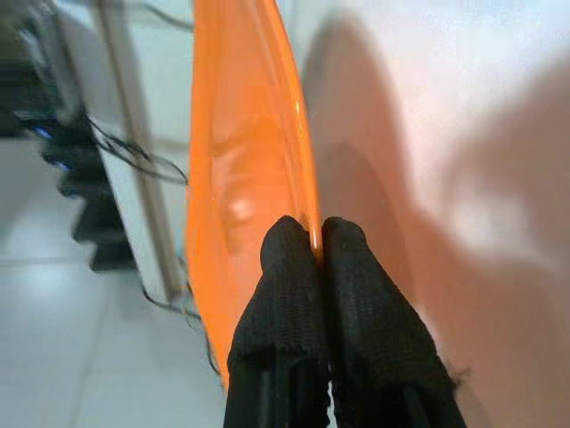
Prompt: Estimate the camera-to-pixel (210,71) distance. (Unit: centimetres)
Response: Around 20.2cm.

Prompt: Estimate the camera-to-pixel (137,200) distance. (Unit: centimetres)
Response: Around 54.7cm.

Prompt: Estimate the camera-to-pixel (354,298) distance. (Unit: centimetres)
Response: Around 6.6cm.

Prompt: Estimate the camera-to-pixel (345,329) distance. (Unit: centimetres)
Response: Around 6.4cm.

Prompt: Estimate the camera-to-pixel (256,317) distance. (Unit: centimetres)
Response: Around 6.5cm.

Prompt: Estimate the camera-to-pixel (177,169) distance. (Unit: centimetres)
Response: Around 54.9cm.

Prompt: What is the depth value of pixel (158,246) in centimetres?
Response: Maybe 66.1cm.

